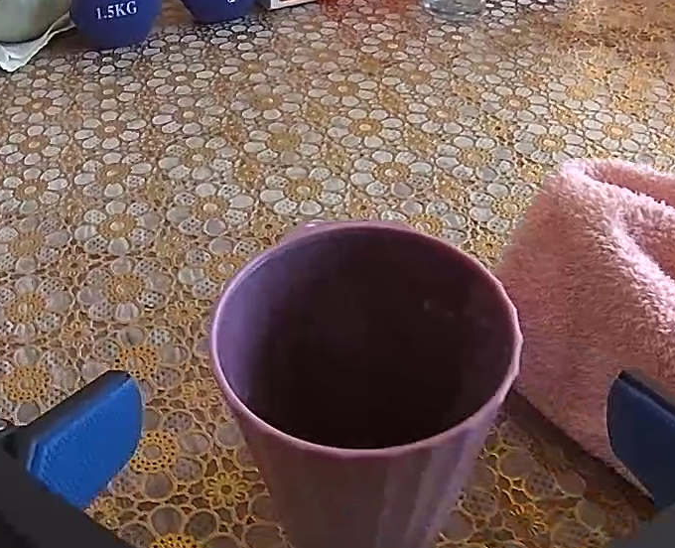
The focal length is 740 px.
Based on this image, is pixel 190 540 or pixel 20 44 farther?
pixel 20 44

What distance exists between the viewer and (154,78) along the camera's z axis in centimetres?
47.5

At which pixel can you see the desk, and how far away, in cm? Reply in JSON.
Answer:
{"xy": [283, 134], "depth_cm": 42.6}

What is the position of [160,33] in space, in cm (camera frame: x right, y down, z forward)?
(-13.3, -17.6, 52.1)

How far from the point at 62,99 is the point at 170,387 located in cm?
25.2

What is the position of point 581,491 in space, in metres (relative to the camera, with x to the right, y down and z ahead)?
(0.089, 0.082, 0.257)

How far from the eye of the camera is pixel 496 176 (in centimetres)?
39.5

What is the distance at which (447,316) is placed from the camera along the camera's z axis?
0.206 meters

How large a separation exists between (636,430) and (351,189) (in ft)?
0.930

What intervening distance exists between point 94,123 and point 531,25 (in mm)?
327

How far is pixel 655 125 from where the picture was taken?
17.06 inches

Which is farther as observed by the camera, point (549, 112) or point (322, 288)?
point (549, 112)

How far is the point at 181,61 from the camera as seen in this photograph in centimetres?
48.9

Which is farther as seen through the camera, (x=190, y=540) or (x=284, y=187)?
(x=284, y=187)

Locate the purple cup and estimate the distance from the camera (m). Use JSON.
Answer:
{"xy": [365, 388], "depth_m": 0.236}

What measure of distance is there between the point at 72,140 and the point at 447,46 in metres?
0.262

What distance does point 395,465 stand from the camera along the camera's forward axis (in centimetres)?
16.1

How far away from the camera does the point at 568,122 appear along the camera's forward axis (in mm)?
434

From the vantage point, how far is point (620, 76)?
47.6cm
